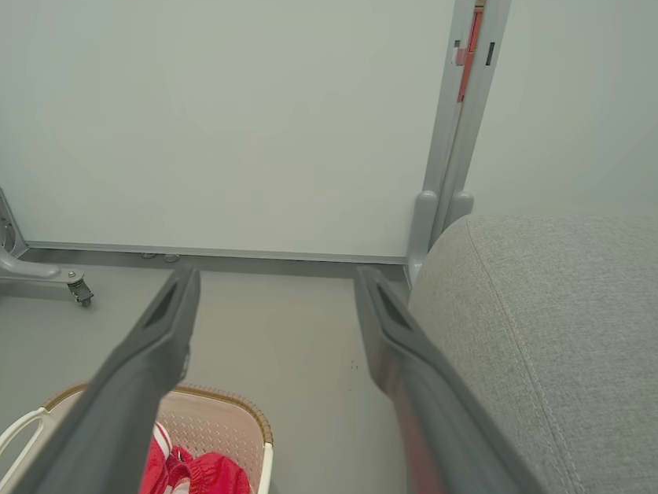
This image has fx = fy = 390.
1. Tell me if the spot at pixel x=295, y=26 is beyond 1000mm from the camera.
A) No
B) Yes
A) No
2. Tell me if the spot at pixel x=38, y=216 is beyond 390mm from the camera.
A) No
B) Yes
B) Yes
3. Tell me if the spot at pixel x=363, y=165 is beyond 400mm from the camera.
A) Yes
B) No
A) Yes
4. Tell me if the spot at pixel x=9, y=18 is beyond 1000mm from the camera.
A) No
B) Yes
A) No
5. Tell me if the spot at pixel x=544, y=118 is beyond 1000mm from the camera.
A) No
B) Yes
A) No
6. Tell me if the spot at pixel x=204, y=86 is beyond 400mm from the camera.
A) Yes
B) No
A) Yes
